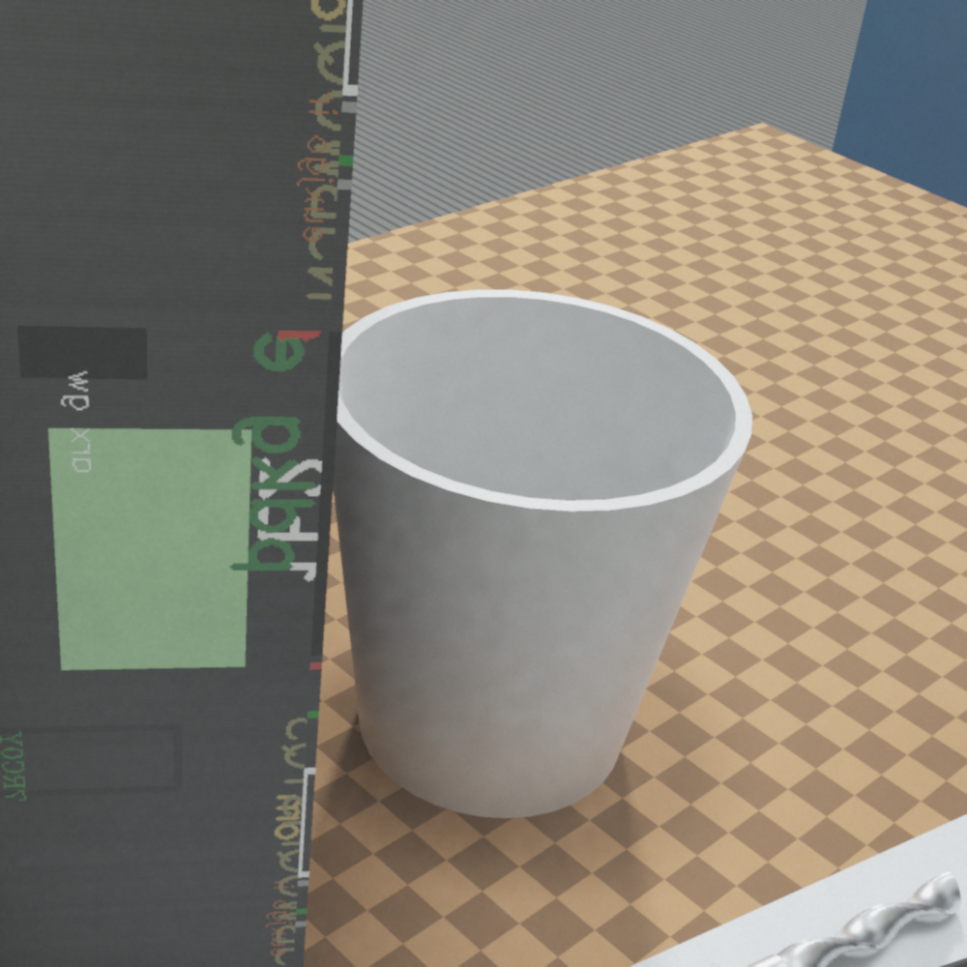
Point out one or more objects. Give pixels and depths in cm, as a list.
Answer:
- cup [512,588]: 27.9 cm

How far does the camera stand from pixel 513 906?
0.303 metres

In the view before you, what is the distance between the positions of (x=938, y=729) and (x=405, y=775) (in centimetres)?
12.4

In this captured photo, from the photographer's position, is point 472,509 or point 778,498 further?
point 778,498

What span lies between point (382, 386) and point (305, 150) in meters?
0.156

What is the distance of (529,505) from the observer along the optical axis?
0.874ft

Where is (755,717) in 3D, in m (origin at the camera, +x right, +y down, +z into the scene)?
(0.061, 0.052, 0.356)

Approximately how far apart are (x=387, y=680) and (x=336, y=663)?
5.0cm

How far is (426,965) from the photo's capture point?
0.289 meters

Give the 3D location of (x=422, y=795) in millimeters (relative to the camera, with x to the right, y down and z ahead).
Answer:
(-12, 63, 324)

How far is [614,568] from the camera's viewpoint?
0.279m

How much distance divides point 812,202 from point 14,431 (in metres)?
0.481

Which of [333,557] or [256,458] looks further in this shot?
[333,557]

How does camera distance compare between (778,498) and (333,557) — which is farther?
(778,498)

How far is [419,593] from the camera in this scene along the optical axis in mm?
287

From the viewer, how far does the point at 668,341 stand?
0.323m

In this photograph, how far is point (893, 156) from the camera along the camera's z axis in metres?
0.735

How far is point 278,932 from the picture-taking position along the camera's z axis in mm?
233
